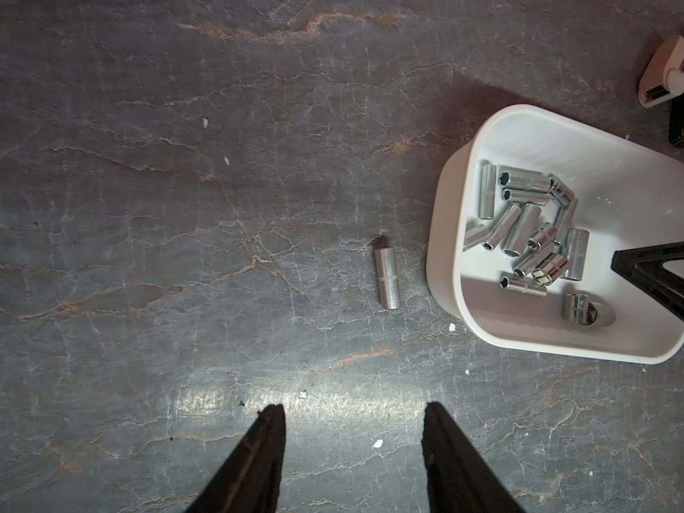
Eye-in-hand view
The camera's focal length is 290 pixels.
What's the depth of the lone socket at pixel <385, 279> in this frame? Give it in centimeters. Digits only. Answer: 23.6
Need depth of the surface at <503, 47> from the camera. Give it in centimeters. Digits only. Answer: 27.0
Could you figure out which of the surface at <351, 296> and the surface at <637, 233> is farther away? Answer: surface at <637, 233>
